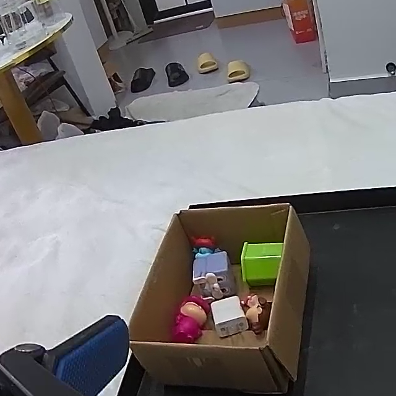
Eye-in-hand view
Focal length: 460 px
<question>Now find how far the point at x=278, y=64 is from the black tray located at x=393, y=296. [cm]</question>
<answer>They're about 206.1 centimetres apart.</answer>
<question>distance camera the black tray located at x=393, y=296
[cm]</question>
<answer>It's about 51.5 centimetres away.</answer>
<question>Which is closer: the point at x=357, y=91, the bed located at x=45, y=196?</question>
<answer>The nearer one is the bed located at x=45, y=196.</answer>
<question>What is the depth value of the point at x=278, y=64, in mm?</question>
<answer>2387 millimetres or so.</answer>
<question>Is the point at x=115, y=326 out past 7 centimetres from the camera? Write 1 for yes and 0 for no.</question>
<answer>1</answer>
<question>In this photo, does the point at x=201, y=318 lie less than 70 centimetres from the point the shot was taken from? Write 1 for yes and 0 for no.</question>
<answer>1</answer>
